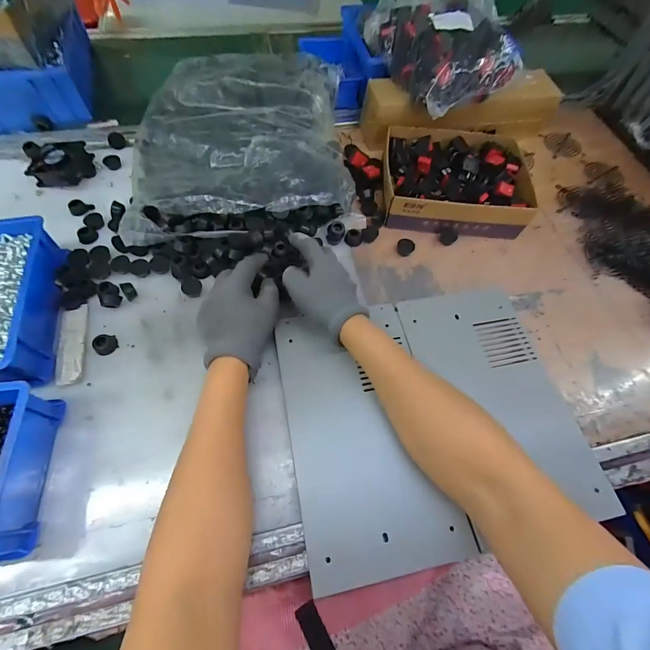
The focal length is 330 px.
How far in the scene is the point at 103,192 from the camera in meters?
0.498

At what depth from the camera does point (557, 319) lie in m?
0.440

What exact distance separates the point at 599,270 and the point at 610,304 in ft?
0.179

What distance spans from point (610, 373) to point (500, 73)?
1.464 ft

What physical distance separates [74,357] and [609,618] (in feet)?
1.628

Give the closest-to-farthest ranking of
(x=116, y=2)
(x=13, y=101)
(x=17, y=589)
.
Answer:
(x=17, y=589), (x=13, y=101), (x=116, y=2)

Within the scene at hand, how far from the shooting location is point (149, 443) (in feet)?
1.155

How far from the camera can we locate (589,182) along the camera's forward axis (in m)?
0.556

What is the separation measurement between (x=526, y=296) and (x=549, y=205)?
0.605ft

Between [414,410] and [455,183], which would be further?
[455,183]

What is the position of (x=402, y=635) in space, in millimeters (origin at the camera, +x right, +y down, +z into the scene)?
(99, 395, 426)

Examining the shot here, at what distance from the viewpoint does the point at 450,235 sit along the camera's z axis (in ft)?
1.593

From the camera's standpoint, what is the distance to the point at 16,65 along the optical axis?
0.478 metres

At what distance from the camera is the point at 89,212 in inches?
18.76

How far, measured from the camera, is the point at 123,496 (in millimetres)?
326

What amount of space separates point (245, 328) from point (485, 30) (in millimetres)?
544

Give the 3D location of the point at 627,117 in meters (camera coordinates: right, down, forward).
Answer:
(0.542, -0.372, 0.600)

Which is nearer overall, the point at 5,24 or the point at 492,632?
the point at 492,632

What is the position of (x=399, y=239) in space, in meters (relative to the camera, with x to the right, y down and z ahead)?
(0.107, -0.122, 0.480)

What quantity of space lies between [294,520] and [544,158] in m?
0.673

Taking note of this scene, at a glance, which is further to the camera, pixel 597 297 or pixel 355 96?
pixel 355 96

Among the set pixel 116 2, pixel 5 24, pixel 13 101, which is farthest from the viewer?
pixel 116 2

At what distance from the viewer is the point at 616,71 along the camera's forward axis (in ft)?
2.002
